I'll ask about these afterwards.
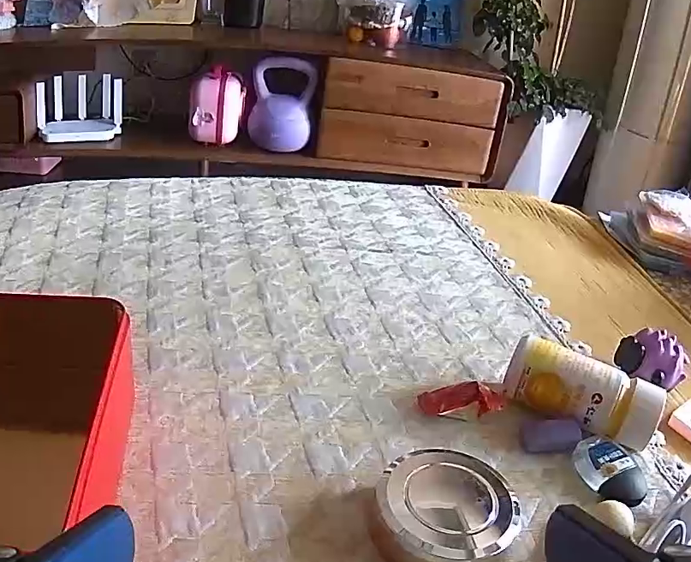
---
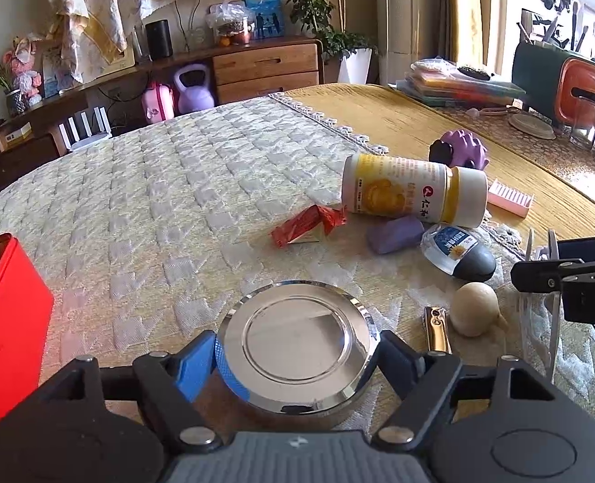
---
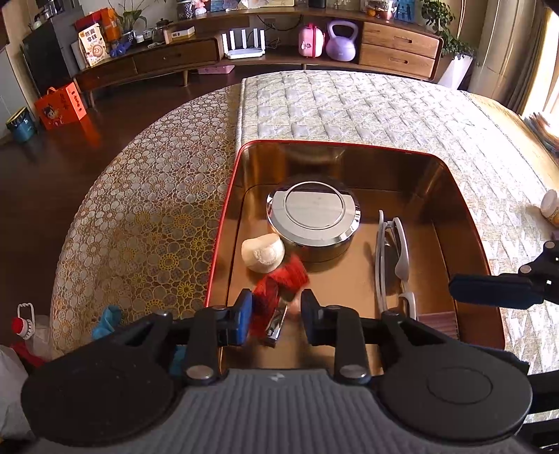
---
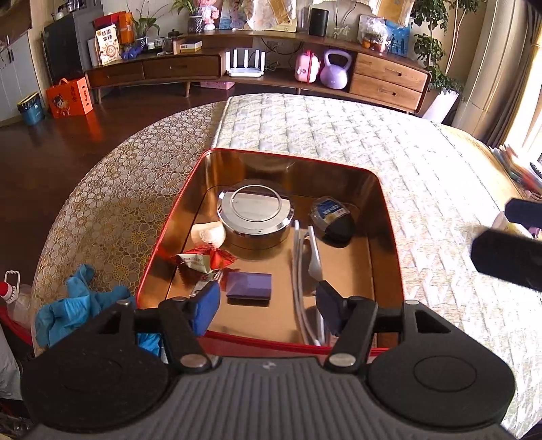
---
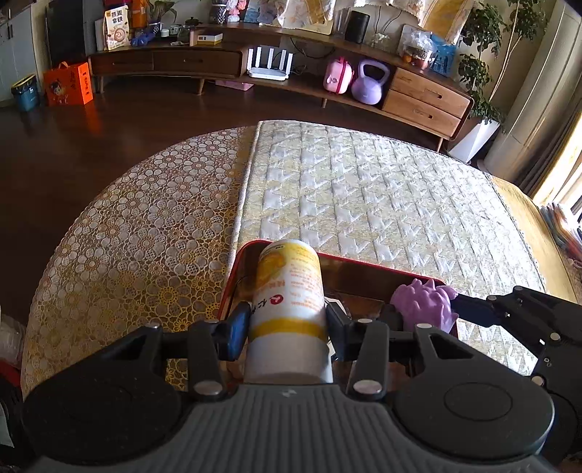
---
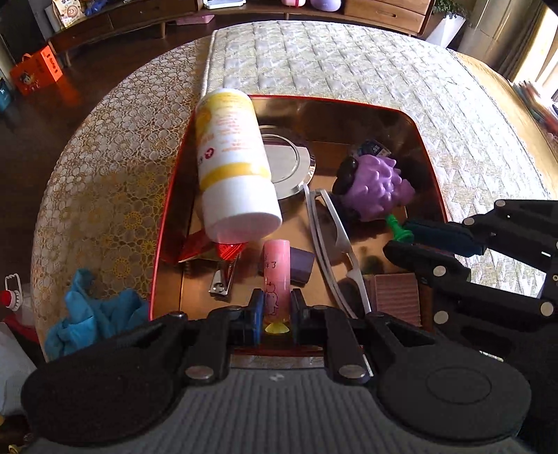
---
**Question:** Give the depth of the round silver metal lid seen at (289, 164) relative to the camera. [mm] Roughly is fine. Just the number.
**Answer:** 197

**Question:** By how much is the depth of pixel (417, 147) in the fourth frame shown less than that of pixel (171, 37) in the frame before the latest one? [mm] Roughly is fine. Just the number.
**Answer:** 852

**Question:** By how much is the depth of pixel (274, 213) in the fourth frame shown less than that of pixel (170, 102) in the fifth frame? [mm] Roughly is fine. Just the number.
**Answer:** 1155

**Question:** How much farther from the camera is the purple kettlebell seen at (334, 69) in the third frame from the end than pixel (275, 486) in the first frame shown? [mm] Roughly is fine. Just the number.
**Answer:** 1005

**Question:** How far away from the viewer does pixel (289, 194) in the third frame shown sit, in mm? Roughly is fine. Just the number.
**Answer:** 212

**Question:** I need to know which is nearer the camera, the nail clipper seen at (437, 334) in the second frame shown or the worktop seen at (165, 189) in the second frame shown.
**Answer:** nail clipper

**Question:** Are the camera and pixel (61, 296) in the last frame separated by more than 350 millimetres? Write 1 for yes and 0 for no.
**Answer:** 0

